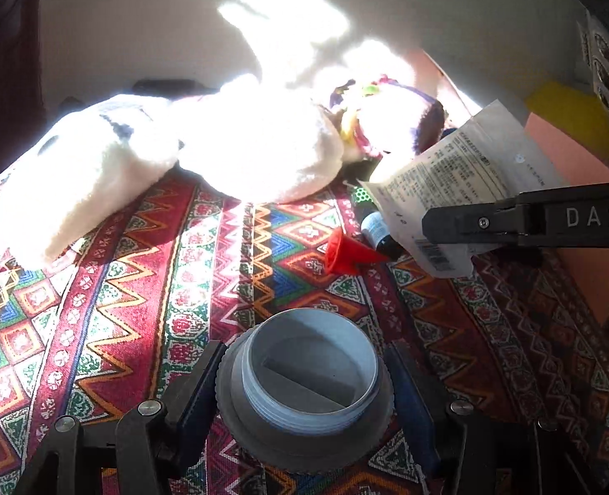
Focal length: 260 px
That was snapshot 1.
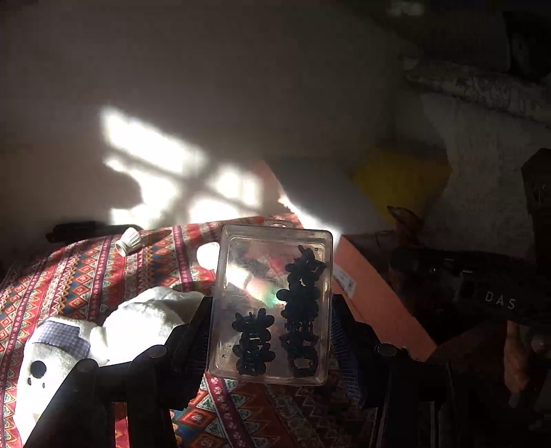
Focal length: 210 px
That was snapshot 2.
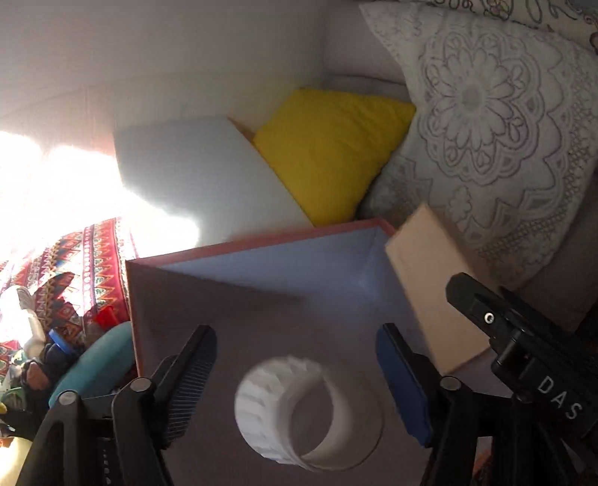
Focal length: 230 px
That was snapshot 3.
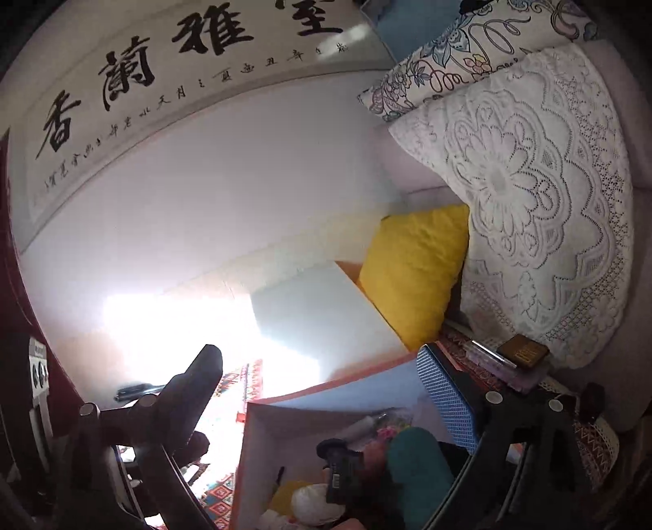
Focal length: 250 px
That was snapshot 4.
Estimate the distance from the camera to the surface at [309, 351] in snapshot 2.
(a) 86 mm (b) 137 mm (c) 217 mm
(a)

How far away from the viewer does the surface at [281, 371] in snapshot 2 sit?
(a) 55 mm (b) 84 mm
(b)

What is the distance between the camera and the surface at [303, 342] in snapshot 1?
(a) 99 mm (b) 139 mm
(a)

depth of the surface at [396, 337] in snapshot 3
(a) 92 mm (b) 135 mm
(a)

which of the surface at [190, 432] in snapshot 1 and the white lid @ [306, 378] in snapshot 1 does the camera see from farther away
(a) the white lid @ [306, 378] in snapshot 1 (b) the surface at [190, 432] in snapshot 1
(a)

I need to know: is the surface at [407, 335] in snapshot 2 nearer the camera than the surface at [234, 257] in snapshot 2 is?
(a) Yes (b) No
(b)

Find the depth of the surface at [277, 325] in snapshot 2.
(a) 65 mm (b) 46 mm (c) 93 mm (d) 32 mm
(c)

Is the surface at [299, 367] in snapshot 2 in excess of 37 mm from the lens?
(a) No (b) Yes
(b)

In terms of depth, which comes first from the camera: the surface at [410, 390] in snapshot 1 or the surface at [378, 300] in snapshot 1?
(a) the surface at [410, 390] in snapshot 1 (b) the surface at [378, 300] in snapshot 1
(a)

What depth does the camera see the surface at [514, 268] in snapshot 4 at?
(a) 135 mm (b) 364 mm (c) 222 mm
(b)

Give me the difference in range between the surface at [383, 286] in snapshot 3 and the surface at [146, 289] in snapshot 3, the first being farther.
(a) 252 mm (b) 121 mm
(b)

